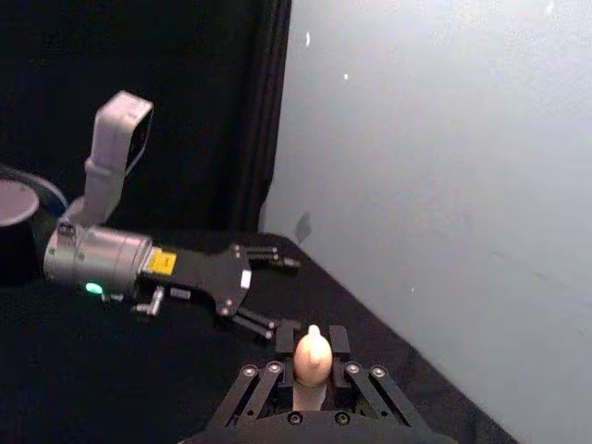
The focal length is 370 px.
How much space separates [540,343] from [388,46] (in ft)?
1.56

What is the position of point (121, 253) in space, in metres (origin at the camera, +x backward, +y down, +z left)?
(-0.311, 0.027, 0.148)

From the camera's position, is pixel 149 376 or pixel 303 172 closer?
pixel 149 376

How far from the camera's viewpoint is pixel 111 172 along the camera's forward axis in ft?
0.82

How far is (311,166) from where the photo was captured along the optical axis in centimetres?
79.1

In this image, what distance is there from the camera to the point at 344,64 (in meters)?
0.69

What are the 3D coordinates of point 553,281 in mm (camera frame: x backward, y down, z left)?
(-368, 61, -265)

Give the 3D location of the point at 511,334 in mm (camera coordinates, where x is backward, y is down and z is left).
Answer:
(-403, 125, -243)

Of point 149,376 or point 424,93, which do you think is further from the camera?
point 424,93

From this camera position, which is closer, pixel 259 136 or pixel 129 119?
pixel 129 119

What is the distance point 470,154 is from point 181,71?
69.4 cm

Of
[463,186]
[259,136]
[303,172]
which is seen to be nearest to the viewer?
[463,186]

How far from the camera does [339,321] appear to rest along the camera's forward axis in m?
0.56

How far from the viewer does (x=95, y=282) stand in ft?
1.01

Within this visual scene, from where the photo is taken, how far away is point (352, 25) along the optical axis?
0.67m

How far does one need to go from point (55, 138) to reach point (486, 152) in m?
0.85

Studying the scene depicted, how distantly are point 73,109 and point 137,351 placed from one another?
2.074 feet

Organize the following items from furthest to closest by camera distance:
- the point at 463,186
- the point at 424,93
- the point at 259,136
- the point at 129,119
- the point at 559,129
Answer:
the point at 259,136, the point at 424,93, the point at 463,186, the point at 559,129, the point at 129,119

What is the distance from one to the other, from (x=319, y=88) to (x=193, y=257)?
0.55 metres

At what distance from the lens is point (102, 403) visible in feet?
1.10

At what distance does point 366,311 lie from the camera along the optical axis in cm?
59.7

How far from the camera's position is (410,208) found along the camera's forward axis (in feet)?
1.77

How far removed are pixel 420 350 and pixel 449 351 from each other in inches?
1.95
